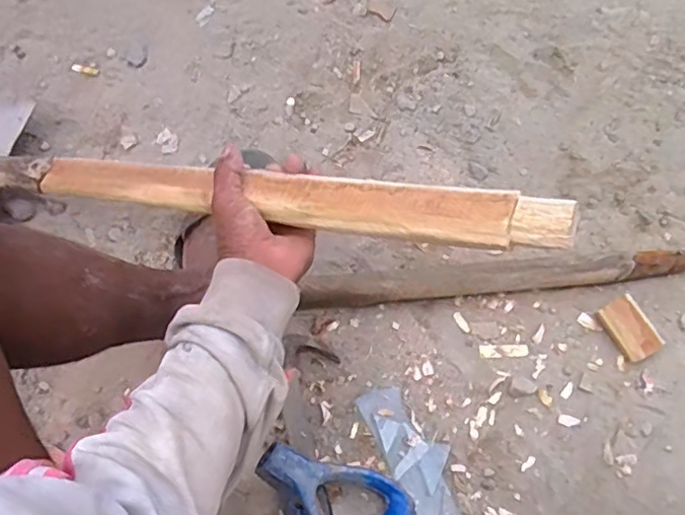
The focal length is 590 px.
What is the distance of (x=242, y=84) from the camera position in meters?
0.838

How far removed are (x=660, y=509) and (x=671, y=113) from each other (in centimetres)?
53.5

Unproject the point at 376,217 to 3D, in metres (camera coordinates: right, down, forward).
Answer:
(0.027, -0.032, 0.467)

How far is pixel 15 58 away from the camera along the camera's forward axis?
2.808 ft

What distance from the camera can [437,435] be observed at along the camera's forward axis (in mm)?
698

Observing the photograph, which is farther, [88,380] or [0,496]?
[88,380]

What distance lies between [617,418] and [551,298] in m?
0.162

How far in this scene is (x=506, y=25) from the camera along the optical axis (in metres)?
0.883

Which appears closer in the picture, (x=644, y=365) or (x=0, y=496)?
(x=0, y=496)

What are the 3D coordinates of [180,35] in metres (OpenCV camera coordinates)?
(-0.233, -0.320, 0.856)

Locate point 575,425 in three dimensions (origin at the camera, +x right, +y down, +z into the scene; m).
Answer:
(0.278, 0.201, 0.709)

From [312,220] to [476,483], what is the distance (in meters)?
0.395

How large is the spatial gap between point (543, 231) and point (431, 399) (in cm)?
35.8

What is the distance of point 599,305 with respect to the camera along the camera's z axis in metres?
0.761

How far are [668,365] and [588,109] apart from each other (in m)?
0.366

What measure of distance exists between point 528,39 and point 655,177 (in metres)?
0.271

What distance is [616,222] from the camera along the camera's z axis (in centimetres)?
80.1

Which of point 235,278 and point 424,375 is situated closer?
point 235,278

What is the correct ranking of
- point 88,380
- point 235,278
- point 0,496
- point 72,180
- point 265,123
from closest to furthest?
point 0,496
point 235,278
point 72,180
point 88,380
point 265,123

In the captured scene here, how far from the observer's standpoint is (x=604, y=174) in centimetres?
81.6

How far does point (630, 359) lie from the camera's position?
0.728 m

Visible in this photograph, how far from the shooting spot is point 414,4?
0.893 meters

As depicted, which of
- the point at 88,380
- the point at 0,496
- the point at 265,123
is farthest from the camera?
the point at 265,123
